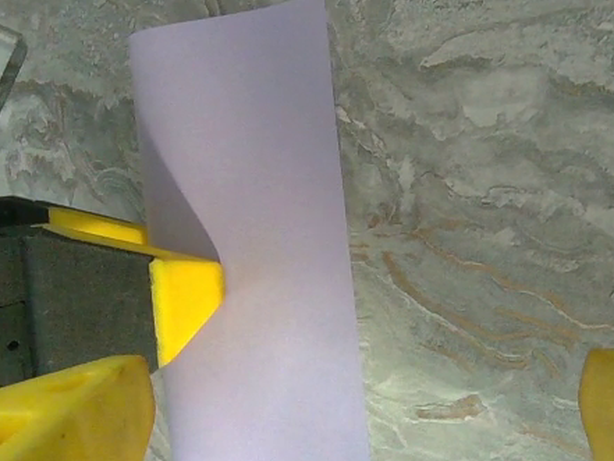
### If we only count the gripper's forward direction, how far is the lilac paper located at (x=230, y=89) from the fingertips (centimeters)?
~14 centimeters

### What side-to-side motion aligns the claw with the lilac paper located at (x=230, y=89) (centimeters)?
left: 5 centimeters

